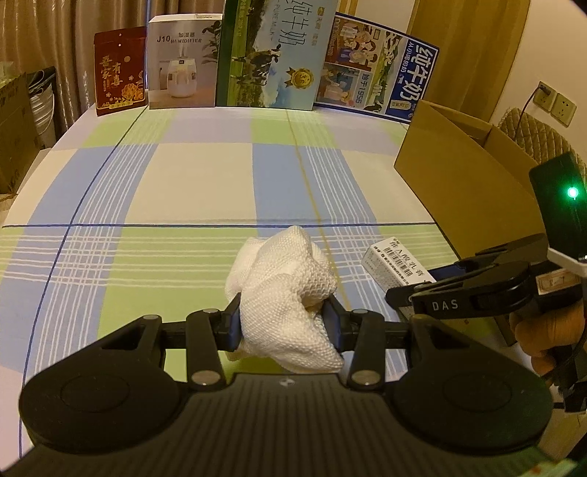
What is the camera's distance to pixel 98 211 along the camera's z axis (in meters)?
0.261

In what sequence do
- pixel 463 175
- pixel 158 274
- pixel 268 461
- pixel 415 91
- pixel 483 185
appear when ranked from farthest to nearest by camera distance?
pixel 415 91
pixel 463 175
pixel 483 185
pixel 158 274
pixel 268 461

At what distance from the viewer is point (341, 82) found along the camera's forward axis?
0.531m

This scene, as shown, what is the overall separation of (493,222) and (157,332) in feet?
1.059

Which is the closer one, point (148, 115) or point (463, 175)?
point (463, 175)

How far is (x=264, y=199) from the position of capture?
0.320m

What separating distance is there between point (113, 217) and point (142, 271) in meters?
0.088

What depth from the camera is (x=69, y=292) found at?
7.46 inches

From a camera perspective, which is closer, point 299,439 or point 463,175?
point 299,439

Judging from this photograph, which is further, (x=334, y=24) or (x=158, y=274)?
(x=334, y=24)

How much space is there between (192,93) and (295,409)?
21.02 inches

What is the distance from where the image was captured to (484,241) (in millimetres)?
259

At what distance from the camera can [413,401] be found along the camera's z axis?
4.8 cm

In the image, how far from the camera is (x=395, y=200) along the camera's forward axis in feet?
1.197

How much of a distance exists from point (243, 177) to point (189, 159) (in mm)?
85

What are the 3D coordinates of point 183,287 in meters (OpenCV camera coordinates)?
(-0.088, 0.047, 0.222)

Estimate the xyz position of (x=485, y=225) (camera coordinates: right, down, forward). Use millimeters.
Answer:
(229, -10, 256)

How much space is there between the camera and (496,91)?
676 millimetres

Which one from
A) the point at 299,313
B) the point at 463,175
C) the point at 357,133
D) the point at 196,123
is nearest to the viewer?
the point at 299,313

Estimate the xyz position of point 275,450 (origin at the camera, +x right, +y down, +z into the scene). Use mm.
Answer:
(-2, 40, 39)

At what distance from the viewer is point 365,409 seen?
49mm

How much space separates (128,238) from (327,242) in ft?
0.679

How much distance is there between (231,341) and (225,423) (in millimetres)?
55
